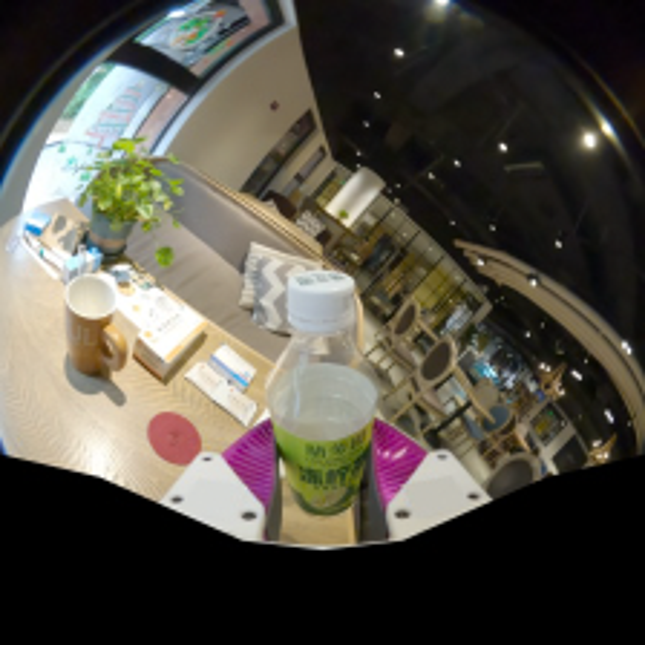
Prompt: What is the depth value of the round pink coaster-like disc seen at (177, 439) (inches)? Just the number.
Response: 11.8

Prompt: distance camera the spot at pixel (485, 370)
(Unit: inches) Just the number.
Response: 202.2

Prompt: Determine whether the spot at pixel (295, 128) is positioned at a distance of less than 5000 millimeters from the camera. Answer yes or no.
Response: Yes

